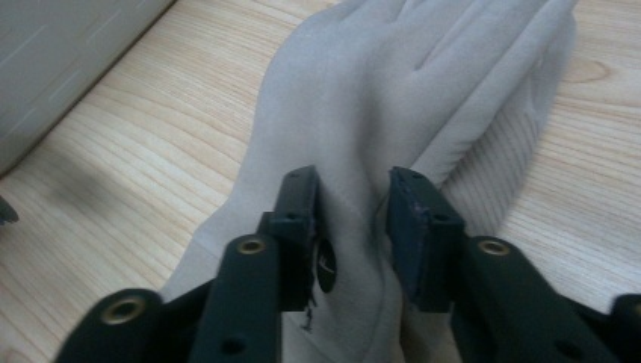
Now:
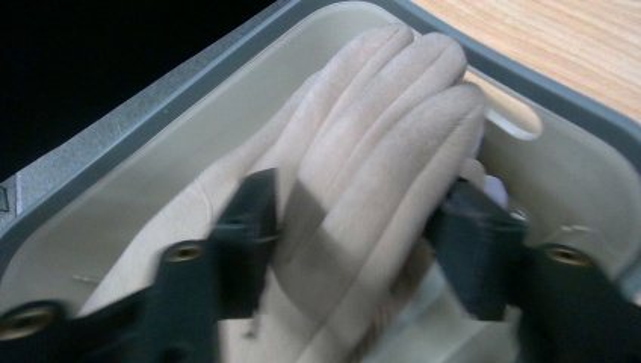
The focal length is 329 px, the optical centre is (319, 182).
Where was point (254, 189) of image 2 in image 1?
on the gripper
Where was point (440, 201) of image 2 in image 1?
moved
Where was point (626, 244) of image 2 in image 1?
out of view
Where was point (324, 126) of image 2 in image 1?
out of view
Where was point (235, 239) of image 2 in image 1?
on the gripper
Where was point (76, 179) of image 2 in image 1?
out of view
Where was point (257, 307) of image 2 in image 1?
on the gripper
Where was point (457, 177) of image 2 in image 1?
on the gripper
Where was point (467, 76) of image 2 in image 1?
out of view
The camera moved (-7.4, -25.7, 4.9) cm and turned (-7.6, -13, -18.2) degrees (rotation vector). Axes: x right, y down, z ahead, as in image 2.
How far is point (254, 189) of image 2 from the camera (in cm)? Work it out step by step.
Same point in image 1: it moves with the camera, so can't triangulate
Depth by eye ≈ 9.0 cm
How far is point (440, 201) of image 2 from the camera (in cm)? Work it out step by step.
Same point in image 1: it moved, so can't triangulate
Depth by eye ≈ 8.9 cm
